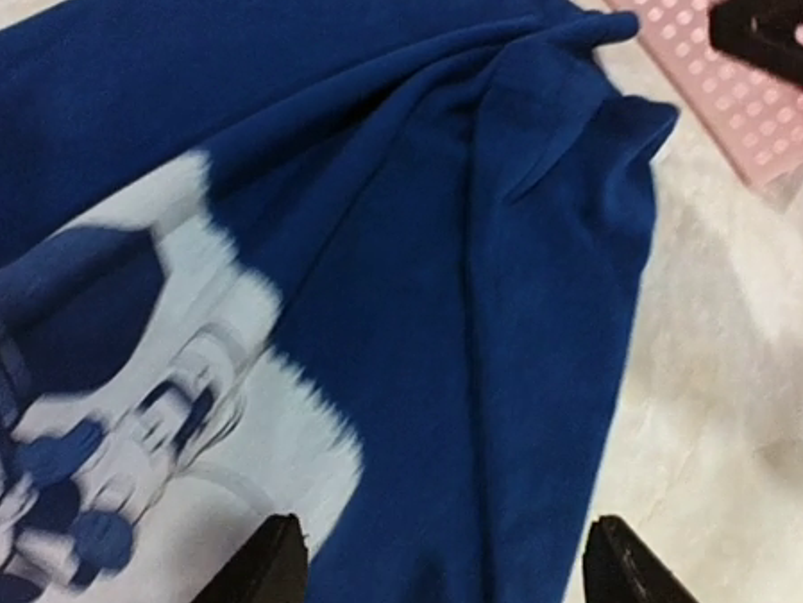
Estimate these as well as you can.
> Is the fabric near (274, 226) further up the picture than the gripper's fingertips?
Yes
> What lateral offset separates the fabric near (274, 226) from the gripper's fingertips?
Left: 5.9cm
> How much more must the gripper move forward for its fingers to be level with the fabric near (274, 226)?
~12.6cm
